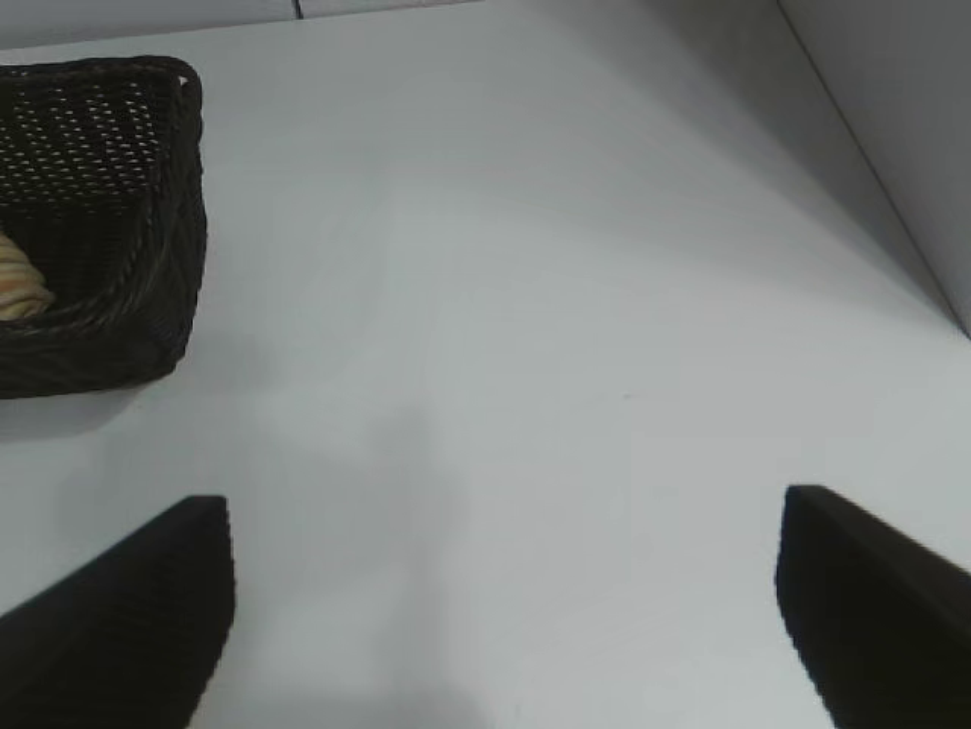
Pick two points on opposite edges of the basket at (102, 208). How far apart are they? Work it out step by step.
Real size: about 18.5 cm
Edge pixels: (103, 59), (103, 388)
Size in the image = 388 - 59 = 329 px
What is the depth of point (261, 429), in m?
0.404
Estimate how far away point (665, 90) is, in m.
0.602
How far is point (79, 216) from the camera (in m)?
0.503
